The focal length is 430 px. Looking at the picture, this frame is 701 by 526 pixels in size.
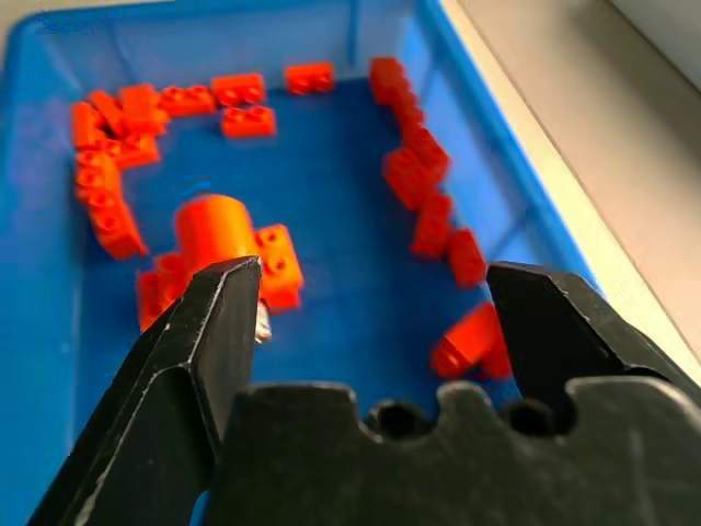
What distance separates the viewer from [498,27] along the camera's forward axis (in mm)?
336

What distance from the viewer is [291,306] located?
0.212 meters

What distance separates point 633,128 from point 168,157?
0.989ft

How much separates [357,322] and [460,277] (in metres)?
0.058

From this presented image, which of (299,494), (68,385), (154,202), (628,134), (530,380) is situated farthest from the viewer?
(628,134)

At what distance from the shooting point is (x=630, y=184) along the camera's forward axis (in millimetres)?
263

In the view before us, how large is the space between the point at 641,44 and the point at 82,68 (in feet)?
1.288

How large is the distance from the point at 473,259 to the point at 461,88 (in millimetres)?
88

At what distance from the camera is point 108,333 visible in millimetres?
200

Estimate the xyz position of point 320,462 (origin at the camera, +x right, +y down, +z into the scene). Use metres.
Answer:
(-0.003, 0.021, 0.046)

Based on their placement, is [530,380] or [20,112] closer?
[530,380]

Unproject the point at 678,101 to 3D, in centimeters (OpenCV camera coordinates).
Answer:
(23.3, -11.2, 29.9)

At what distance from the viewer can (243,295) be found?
0.281 feet

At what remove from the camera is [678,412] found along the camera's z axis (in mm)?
51

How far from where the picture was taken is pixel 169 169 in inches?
9.92

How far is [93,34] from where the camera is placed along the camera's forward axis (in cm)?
23.6

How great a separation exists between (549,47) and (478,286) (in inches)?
8.74

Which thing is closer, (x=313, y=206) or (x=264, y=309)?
(x=264, y=309)

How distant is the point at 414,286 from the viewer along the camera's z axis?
22.2cm

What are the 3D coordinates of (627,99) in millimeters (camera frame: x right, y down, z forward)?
(198, -114, 300)

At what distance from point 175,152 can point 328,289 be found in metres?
0.129

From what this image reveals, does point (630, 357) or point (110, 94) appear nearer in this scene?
point (630, 357)

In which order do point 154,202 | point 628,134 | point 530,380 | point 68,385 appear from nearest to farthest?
point 530,380, point 68,385, point 154,202, point 628,134
